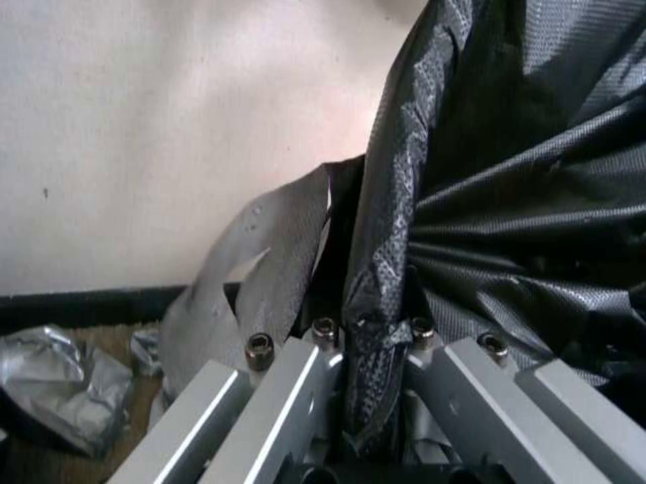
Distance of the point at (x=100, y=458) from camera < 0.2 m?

No.

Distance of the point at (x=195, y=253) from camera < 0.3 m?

No.

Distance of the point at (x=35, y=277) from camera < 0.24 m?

No.

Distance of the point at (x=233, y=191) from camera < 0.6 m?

Yes.

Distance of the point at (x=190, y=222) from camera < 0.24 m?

No.

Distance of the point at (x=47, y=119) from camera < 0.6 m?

Yes.

